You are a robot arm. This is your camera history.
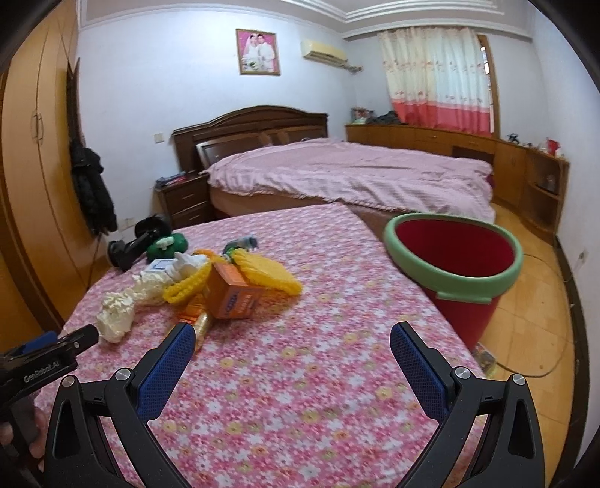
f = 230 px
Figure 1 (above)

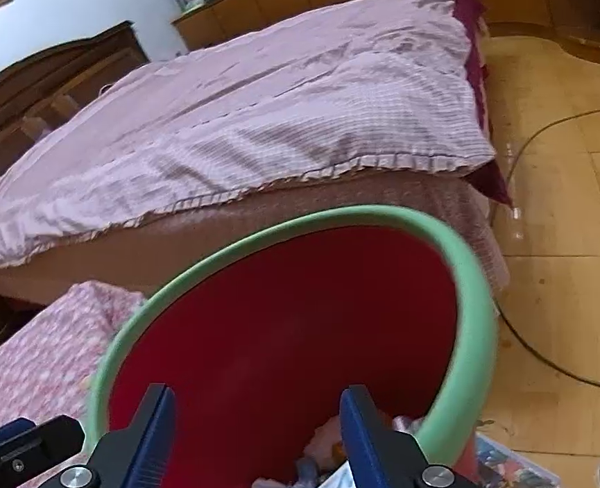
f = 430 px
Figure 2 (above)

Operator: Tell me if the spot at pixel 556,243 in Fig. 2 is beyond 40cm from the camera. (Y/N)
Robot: Y.
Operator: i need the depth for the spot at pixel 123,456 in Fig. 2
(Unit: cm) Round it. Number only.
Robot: 8
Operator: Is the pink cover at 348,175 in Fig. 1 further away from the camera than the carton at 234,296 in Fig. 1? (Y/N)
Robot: Y.
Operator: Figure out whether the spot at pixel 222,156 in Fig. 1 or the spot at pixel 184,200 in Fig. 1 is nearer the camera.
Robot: spot at pixel 184,200 in Fig. 1
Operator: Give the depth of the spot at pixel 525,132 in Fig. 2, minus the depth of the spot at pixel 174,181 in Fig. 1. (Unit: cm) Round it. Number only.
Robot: -36
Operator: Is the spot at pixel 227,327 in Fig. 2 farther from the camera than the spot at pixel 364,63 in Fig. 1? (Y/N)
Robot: N.
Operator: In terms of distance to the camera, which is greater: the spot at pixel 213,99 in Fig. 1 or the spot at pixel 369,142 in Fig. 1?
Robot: spot at pixel 369,142 in Fig. 1
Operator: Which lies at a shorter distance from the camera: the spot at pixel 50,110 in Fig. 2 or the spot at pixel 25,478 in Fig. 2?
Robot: spot at pixel 25,478 in Fig. 2
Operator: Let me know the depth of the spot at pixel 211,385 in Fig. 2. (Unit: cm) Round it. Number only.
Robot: 33
